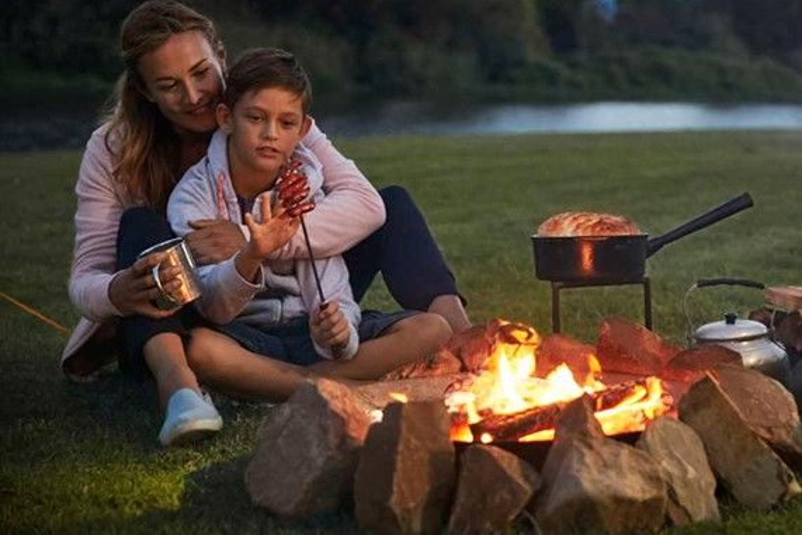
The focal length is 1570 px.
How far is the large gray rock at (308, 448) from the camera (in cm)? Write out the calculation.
Opposite edges: (330, 380), (289, 517)
Actual span ≈ 33.6 cm
Span in pixels = √((330 - 289)² + (517 - 380)²) = 143 px
Depth = focal length × actual span / span in pixels = 1570 × 33.6 / 143 = 368.9 cm
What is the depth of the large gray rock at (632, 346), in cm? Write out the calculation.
Opposite edges: (596, 349), (677, 350)
Actual span ≈ 23.9 cm
Span in pixels = √((677 - 596)² + (350 - 349)²) = 81 px
Depth = focal length × actual span / span in pixels = 1570 × 23.9 / 81 = 463.2 cm
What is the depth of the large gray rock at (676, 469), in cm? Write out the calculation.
Opposite edges: (659, 417), (705, 522)
Actual span ≈ 26.3 cm
Span in pixels = √((705 - 659)² + (522 - 417)²) = 115 px
Depth = focal length × actual span / span in pixels = 1570 × 26.3 / 115 = 359.1 cm
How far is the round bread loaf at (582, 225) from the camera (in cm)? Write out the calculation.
Opposite edges: (536, 231), (641, 231)
Actual span ≈ 33.6 cm
Span in pixels = 641 - 536 = 105 px
Depth = focal length × actual span / span in pixels = 1570 × 33.6 / 105 = 502.4 cm
